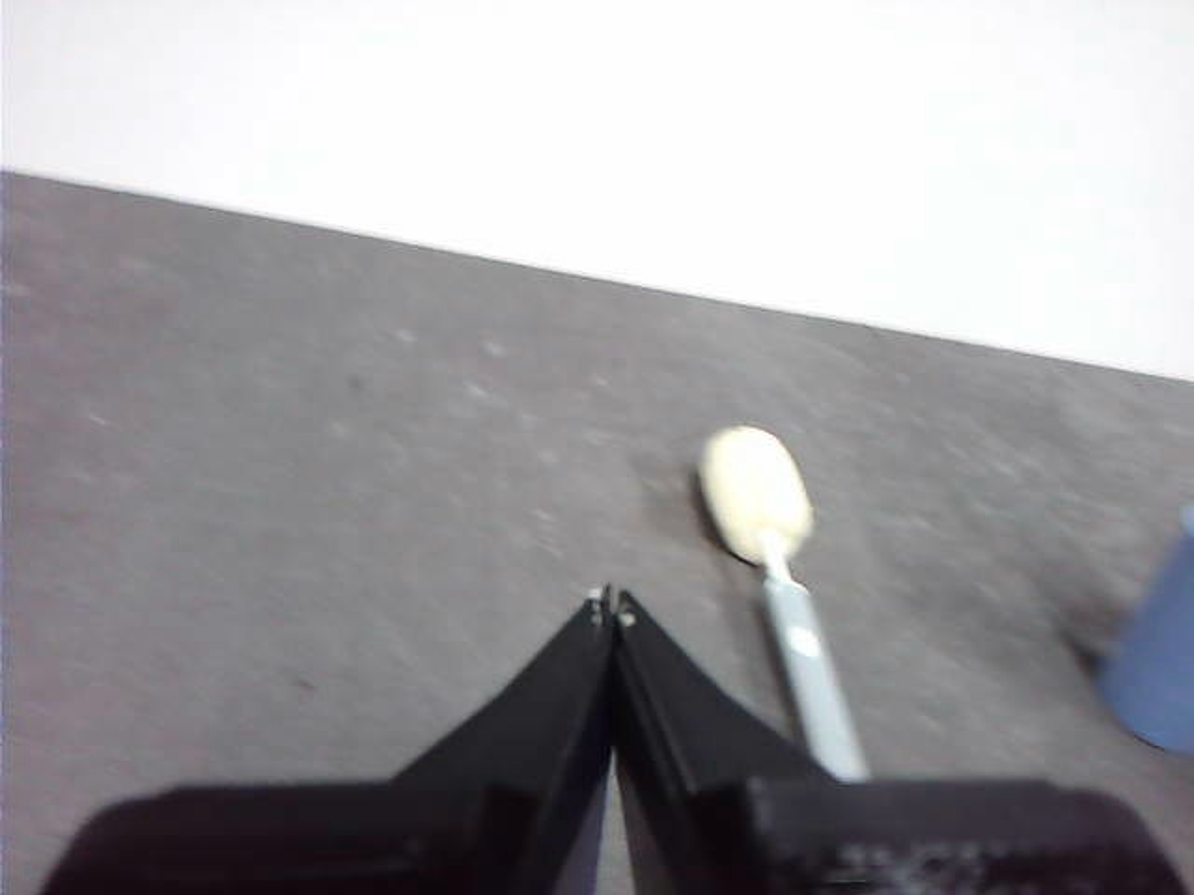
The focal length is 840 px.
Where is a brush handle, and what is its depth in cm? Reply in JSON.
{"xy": [803, 644], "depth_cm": 39.7}
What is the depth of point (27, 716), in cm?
28.8
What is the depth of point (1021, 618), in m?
0.504
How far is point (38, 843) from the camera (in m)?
0.255
